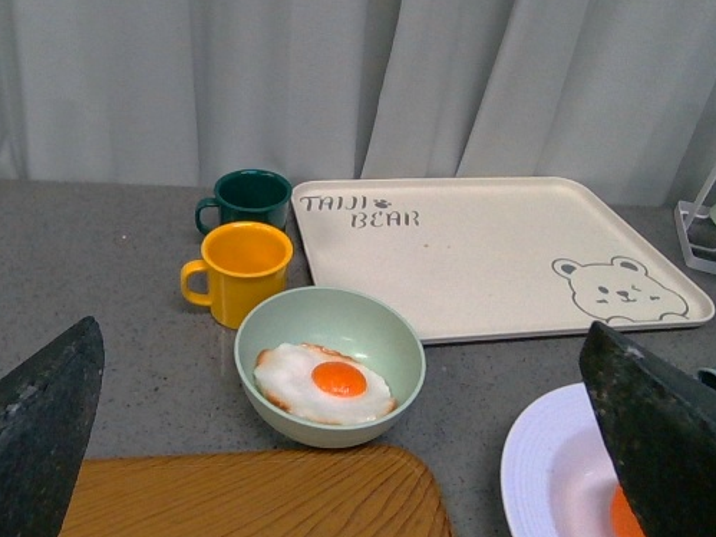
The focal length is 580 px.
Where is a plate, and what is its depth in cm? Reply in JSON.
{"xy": [475, 257], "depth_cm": 59.8}
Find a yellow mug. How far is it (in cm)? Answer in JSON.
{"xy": [246, 260], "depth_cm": 51.3}
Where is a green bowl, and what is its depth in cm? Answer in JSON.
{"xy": [347, 322], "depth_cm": 45.8}
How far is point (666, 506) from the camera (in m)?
0.08
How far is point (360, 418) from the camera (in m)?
0.39
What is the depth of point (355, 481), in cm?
36.4
